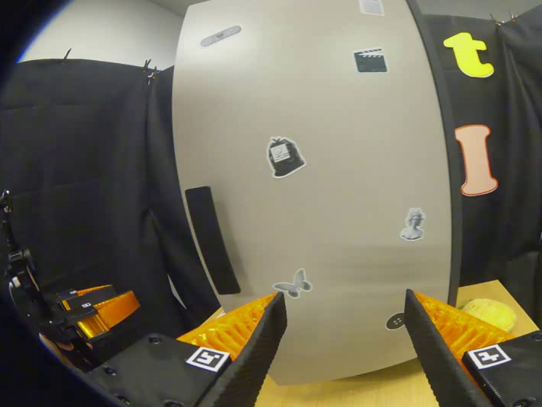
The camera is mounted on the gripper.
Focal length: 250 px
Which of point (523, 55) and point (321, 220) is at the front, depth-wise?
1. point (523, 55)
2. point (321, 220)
2
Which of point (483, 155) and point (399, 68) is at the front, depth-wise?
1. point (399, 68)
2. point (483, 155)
1
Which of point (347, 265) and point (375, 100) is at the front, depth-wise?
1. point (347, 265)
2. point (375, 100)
2
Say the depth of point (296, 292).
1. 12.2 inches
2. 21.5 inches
1
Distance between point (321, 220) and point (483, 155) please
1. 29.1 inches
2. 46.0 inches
1
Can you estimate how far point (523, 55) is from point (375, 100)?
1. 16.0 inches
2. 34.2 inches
2
